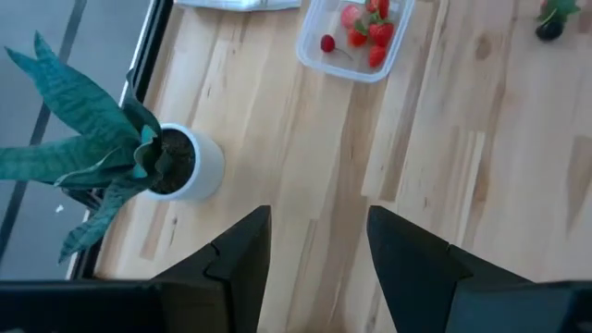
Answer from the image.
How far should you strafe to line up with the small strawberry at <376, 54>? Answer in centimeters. The off-center distance of the small strawberry at <376, 54> from the gripper centerline is 9.2 cm right.
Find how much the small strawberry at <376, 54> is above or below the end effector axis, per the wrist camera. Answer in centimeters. Measured in the wrist cam image, the small strawberry at <376, 54>'s vertical distance from the end effector's aim line is 6.4 cm up.
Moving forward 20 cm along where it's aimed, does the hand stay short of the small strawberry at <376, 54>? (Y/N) Y
